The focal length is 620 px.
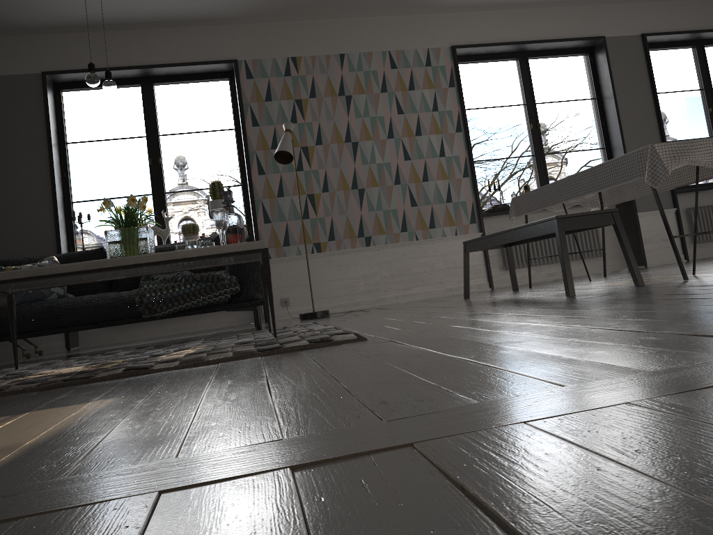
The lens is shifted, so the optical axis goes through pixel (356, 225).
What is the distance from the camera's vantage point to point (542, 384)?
1.08m

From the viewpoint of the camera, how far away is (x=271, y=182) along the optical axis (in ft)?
20.0

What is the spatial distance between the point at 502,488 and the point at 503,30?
677 cm

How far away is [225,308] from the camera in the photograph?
4.24 metres

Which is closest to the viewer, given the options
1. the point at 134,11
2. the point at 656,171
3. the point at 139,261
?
the point at 139,261

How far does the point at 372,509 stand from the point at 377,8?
6.23m

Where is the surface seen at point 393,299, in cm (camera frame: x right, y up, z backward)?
(37, -74, -616)

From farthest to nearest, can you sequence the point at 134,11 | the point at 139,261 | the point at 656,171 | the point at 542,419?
the point at 134,11 > the point at 656,171 > the point at 139,261 > the point at 542,419

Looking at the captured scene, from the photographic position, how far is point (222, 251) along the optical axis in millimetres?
3045

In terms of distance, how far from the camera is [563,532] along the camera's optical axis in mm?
482

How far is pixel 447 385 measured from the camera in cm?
119

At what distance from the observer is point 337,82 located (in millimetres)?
6349

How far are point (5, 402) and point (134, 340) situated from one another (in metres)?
3.95

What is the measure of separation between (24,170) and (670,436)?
613 cm

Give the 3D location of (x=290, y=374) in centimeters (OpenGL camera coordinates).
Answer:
(-18, -41, -169)

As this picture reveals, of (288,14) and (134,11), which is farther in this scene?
(288,14)

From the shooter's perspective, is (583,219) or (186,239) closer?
(583,219)

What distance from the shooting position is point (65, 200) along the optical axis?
5930 millimetres

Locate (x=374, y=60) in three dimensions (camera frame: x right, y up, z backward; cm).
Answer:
(19, 173, -645)

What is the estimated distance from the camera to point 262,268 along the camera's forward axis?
12.3ft

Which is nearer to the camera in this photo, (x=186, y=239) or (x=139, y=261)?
(x=139, y=261)

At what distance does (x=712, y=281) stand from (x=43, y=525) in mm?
3227

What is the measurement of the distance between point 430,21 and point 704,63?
347 cm
